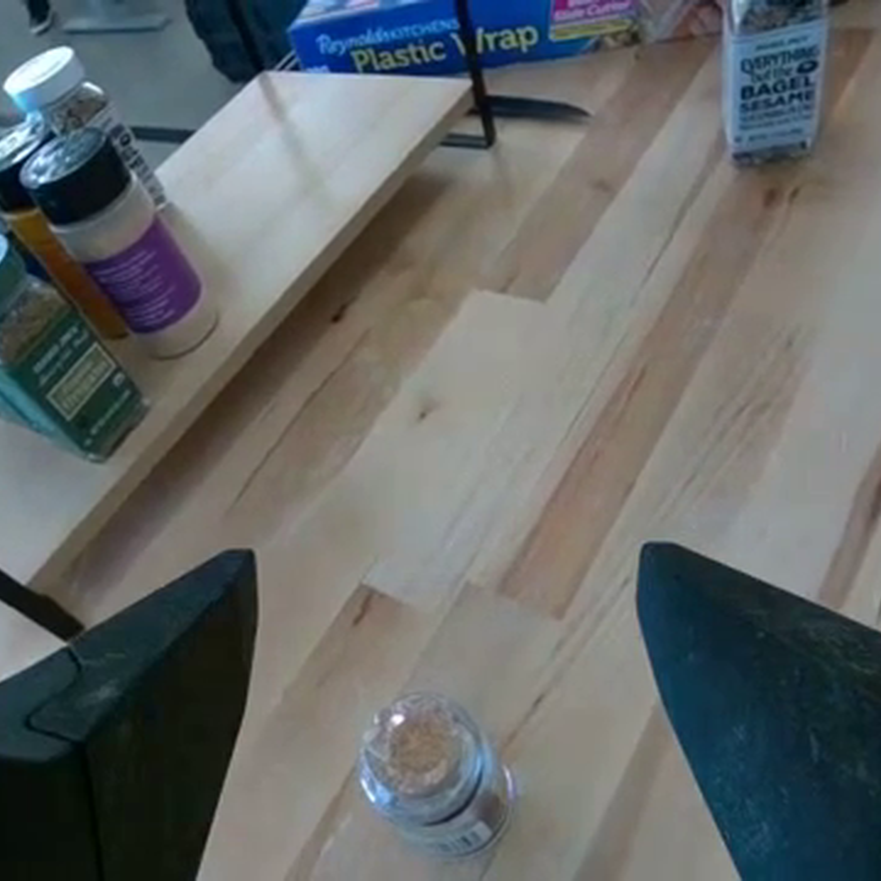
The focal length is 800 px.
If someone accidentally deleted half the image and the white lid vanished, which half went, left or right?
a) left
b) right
a)
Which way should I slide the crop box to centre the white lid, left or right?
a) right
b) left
b)
